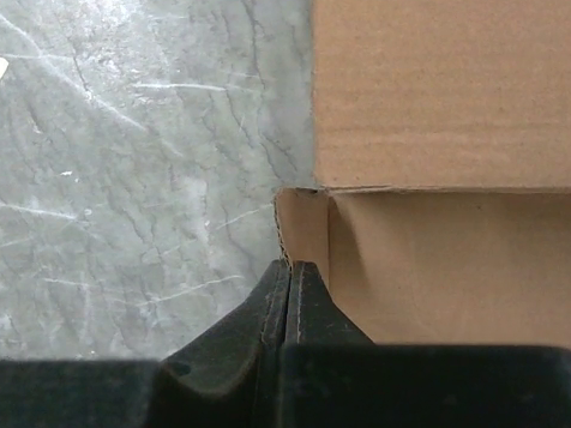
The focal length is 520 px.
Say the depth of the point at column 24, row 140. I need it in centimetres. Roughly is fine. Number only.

19

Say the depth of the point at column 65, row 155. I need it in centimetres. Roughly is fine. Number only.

19

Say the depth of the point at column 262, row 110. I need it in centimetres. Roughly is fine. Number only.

18

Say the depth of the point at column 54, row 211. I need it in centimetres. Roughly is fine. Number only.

19

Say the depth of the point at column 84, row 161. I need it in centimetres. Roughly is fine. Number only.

19

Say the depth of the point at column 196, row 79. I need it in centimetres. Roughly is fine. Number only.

18

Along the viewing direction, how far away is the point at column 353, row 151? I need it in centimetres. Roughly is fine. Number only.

12

